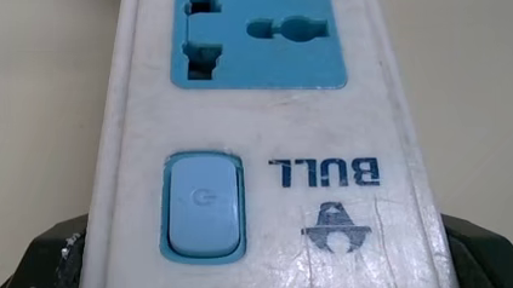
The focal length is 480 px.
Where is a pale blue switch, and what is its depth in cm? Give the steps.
Location: (204, 209)
Endpoints: (169, 205), (239, 205)
Size in pixels = 239 - 169 = 70 px
True size ≈ 1.1 cm
Depth = focal length · true size / size in pixels = 480 · 1.1 / 70 = 7.5 cm
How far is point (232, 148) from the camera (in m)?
0.082
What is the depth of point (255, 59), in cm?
9.3
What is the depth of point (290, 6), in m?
0.100
